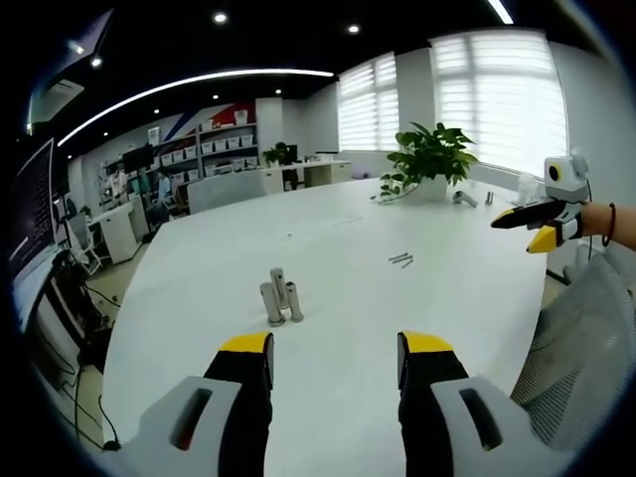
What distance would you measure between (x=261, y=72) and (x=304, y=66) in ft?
3.701

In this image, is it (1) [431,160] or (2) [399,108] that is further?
(2) [399,108]

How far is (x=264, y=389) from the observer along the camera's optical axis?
68 millimetres

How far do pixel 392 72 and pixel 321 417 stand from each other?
12.531 feet

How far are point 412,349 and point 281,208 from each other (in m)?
0.820

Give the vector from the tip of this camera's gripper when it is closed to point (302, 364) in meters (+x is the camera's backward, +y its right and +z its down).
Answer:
(-0.104, -0.040, 0.087)

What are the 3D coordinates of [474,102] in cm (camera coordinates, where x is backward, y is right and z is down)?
(-163.0, 165.9, -163.5)

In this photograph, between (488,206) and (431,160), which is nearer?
(431,160)

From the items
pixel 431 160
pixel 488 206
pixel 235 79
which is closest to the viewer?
pixel 431 160

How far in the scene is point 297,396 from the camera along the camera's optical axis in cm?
18.0

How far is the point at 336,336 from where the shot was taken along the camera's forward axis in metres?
0.260

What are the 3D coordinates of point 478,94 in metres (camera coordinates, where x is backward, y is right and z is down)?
(-1.538, 1.694, -1.717)

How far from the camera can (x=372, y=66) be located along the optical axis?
271.5cm

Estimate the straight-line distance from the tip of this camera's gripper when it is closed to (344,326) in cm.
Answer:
17.1

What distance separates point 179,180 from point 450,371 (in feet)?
18.587

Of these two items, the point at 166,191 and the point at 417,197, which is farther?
the point at 166,191

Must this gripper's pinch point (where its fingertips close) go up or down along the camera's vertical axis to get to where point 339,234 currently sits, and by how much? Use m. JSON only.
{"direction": "up", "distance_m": 0.081}

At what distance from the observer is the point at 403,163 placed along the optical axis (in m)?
0.842

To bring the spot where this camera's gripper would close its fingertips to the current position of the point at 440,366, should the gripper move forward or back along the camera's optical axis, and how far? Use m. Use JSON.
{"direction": "back", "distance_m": 0.049}

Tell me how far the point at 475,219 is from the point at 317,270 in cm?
62.9

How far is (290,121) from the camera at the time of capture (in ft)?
16.351

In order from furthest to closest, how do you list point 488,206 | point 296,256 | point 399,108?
point 399,108, point 488,206, point 296,256

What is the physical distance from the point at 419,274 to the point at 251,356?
0.360 m

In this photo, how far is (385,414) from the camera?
0.153 meters

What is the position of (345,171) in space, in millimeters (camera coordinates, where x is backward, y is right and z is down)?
(-3351, 208, -1178)

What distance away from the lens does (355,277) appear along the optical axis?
0.383m

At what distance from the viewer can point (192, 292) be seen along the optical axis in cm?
34.1
